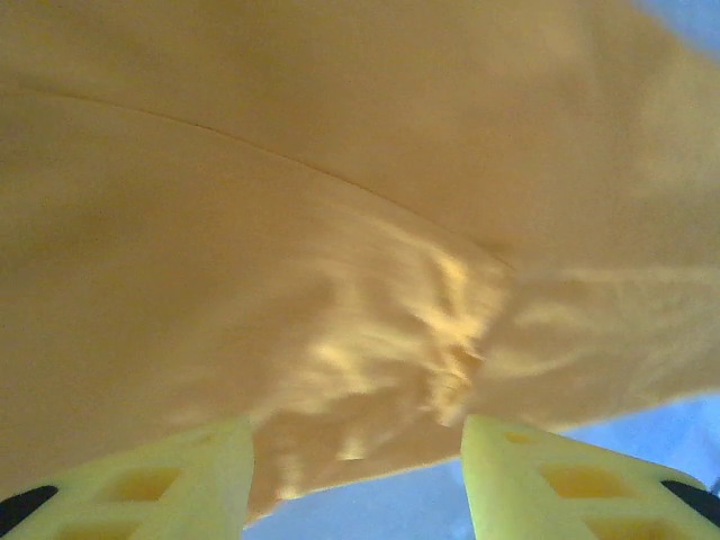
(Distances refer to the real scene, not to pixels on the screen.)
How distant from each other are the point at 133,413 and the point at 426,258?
114mm

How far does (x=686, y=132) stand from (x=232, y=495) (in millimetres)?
255

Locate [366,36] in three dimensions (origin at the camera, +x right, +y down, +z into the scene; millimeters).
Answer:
(4, -67, 124)

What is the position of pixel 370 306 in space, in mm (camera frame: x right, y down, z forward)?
(6, 13, 165)

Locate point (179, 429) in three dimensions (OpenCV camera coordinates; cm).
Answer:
(-5.9, 5.4, 14.9)

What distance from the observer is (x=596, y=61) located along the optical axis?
0.169 m

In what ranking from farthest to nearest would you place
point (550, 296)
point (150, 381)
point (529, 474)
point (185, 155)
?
1. point (550, 296)
2. point (150, 381)
3. point (185, 155)
4. point (529, 474)

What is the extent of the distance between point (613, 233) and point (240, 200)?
18.9 centimetres

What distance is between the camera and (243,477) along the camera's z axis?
0.087m

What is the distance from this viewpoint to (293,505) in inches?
7.63

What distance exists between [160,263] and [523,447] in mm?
102

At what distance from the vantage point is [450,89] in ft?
0.472

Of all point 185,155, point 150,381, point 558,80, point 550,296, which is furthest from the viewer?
point 550,296

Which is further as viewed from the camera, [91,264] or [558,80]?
[558,80]

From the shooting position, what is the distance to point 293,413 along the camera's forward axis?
170 millimetres

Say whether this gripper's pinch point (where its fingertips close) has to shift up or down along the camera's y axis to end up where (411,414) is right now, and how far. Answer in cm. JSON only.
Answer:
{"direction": "down", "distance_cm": 3.1}

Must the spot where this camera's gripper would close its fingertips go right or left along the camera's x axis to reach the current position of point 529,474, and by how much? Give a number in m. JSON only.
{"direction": "right", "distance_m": 0.026}

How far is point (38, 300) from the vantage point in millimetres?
113

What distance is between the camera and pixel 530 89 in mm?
159

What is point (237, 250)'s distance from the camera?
133mm

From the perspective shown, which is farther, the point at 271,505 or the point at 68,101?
the point at 271,505

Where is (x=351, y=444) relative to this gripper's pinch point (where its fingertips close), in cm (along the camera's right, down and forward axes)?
(-0.2, 4.1, 10.1)

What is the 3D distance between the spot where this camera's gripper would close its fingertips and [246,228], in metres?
0.069

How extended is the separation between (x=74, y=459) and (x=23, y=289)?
59 millimetres

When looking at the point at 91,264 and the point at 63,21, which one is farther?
the point at 91,264

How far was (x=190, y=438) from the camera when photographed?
0.079 m

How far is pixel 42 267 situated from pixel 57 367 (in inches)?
1.21
